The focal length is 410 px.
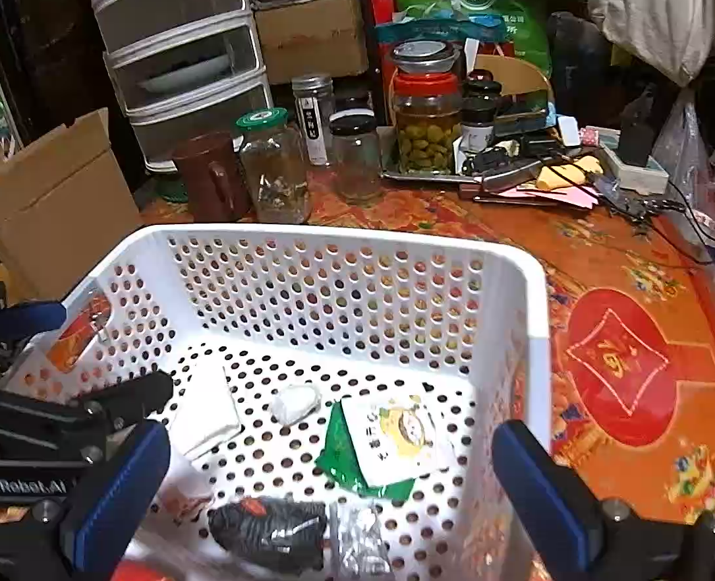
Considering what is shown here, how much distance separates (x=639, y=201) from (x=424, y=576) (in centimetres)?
53.3

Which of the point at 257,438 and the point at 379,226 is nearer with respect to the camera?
the point at 257,438

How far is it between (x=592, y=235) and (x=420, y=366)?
1.014 ft

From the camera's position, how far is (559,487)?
7.6cm

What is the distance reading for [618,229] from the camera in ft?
1.480

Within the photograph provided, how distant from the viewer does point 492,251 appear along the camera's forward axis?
23.5 centimetres

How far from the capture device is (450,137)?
545mm

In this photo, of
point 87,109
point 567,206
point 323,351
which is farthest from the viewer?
point 87,109

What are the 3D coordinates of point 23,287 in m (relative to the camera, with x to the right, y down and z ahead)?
(-0.470, -0.010, 0.430)

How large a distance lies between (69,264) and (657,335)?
0.730 meters

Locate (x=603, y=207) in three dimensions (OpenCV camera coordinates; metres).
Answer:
(0.349, -0.120, 0.491)

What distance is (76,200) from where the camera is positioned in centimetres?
46.8

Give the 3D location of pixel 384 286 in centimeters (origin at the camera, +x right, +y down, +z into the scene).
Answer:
(1.9, -0.3, 28.2)

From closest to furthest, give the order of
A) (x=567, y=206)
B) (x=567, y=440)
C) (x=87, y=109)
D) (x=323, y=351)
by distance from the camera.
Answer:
(x=567, y=440) < (x=323, y=351) < (x=567, y=206) < (x=87, y=109)

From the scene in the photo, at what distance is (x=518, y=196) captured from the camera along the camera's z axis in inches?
19.39

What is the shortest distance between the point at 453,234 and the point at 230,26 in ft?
1.540

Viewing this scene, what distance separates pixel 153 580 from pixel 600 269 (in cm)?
51.4

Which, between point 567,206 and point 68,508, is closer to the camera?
point 68,508

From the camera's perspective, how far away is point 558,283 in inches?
15.31

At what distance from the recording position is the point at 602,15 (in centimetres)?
53.3

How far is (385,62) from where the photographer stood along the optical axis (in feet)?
3.205

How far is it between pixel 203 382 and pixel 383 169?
40.9cm

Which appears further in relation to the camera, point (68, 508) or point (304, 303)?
point (304, 303)
